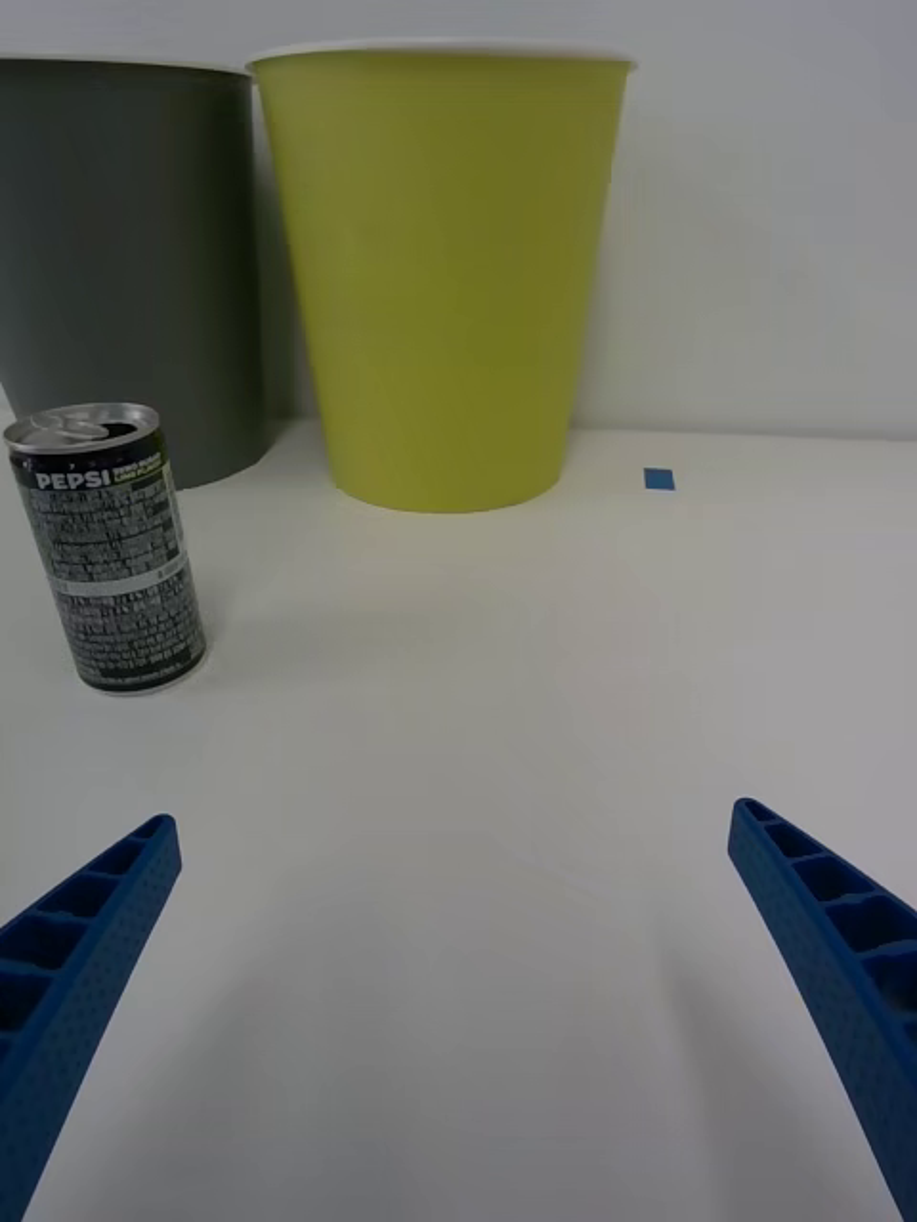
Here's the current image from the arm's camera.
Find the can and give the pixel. <111, 548>
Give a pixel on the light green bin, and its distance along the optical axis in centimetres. <442, 268>, 37.1 cm
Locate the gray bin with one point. <134, 247>
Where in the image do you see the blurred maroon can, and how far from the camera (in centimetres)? No blurred maroon can in view
